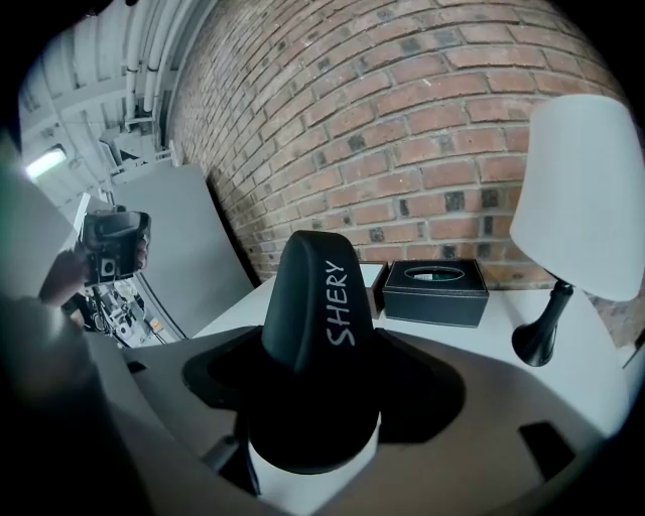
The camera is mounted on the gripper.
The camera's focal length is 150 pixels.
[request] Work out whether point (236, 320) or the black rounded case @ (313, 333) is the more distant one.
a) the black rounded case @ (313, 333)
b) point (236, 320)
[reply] b) point (236, 320)
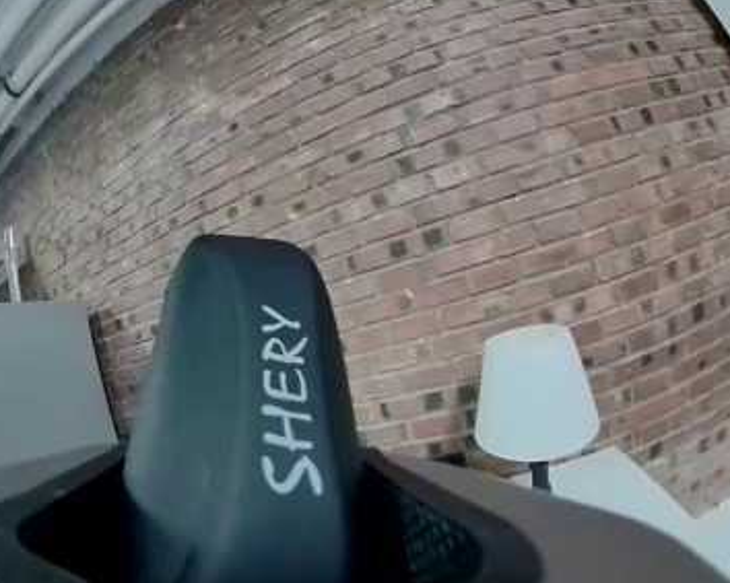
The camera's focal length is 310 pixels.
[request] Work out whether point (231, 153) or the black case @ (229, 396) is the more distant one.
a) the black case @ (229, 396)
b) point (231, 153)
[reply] b) point (231, 153)
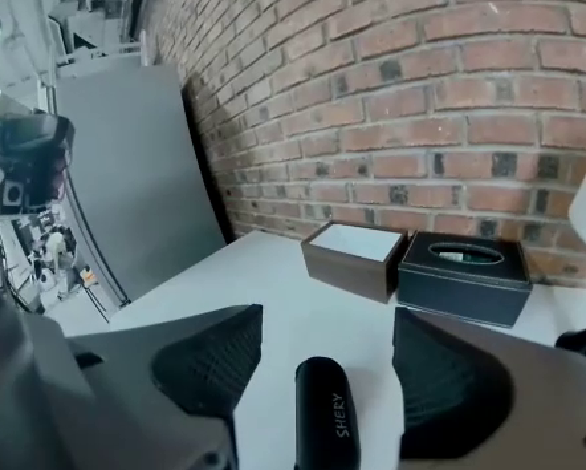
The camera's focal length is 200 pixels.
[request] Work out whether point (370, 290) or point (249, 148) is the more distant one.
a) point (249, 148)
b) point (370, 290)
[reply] a) point (249, 148)
